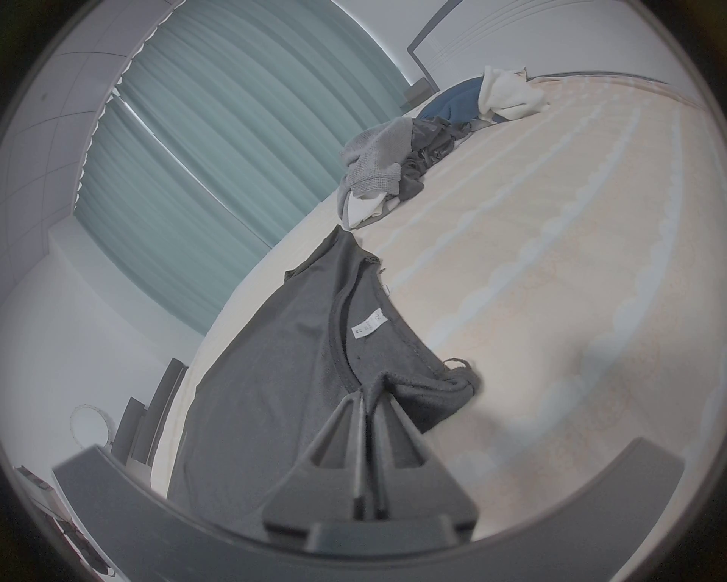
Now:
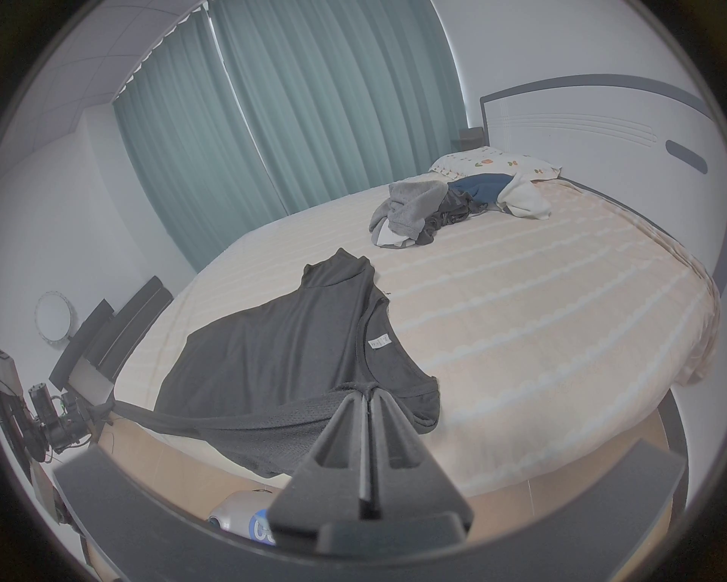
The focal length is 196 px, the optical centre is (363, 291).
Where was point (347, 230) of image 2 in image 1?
[322, 231]
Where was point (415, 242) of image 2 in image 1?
[399, 199]
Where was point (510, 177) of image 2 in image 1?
[480, 78]
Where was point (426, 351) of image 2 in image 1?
[508, 388]
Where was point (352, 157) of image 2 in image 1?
[310, 166]
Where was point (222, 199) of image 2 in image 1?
[205, 261]
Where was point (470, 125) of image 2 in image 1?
[412, 82]
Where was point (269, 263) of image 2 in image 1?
[249, 307]
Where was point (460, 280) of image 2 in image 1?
[496, 209]
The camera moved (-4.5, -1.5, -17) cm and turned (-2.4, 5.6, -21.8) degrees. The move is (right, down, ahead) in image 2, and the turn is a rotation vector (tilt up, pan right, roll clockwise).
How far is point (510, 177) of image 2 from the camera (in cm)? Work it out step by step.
Same point in image 1: (480, 78)
Lens distortion: too large to triangulate
Estimated depth ≈ 41.5 cm
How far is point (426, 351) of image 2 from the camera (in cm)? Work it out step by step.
Same point in image 1: (508, 388)
Lens distortion: too large to triangulate
Estimated depth ≈ 25.7 cm
